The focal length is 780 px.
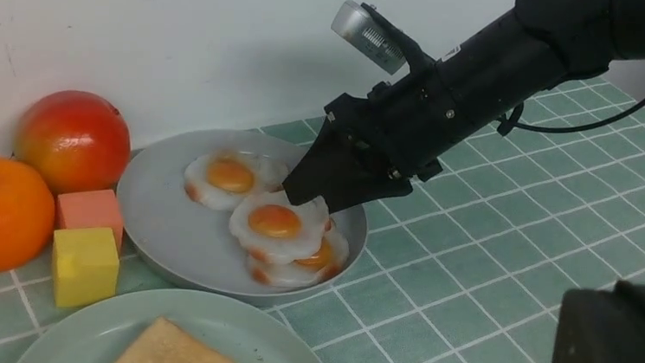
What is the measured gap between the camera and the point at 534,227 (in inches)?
28.32

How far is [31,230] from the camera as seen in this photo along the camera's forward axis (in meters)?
0.49

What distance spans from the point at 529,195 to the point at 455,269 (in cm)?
16.3

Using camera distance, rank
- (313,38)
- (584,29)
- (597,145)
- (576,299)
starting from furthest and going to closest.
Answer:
(597,145), (313,38), (584,29), (576,299)

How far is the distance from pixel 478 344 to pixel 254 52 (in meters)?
0.29

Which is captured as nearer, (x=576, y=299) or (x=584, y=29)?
(x=576, y=299)

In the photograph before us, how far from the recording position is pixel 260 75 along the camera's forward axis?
26.62 inches

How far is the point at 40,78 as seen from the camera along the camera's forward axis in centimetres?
55.5

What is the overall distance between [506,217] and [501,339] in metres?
0.16

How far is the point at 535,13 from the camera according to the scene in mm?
486

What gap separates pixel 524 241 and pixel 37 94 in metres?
0.42

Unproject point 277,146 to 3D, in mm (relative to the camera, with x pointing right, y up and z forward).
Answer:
(-39, 30, 674)

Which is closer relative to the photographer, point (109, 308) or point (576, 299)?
point (576, 299)

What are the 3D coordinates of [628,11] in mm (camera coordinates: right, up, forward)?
(178, 99, 457)

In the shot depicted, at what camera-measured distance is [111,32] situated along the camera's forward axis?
564mm

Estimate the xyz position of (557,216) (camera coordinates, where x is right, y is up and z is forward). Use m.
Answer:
(0.222, -0.032, 0.746)

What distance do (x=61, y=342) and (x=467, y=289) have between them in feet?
1.03

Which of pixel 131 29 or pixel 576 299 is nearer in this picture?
pixel 576 299

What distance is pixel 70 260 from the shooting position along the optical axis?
0.48 metres

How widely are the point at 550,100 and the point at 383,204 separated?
0.36 meters

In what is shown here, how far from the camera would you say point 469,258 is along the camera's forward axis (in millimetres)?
657

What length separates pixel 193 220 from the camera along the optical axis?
0.59 m

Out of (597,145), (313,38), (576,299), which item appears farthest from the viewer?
(597,145)
